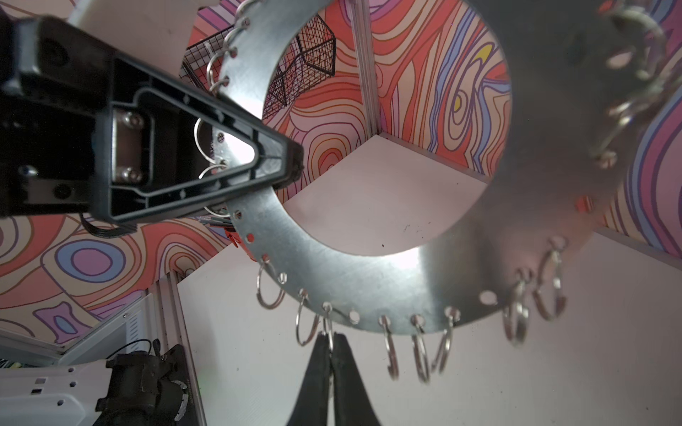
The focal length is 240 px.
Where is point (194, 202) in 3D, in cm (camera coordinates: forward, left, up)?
(10.1, 5.7, 0.4)

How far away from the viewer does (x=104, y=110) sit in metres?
0.098

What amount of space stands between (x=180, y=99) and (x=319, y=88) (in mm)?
611

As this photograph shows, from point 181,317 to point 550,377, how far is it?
0.668 meters

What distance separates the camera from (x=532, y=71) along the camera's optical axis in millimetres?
67

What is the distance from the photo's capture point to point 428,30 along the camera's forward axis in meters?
0.519

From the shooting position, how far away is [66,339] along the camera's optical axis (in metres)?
0.552

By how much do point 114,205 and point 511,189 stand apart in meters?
0.147

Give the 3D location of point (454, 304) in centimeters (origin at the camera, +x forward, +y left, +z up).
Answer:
(7.9, -4.1, -2.8)

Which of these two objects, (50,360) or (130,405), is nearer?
(130,405)

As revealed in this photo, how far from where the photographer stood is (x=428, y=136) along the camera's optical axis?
2.195 feet

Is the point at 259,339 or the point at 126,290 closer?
the point at 259,339

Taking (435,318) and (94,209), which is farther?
(94,209)

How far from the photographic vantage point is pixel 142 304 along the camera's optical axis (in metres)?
0.582

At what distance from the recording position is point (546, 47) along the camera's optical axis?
6.5 cm

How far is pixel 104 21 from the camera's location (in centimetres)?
10.4

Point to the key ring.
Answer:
(389, 347)

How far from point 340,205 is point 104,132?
21.50 inches
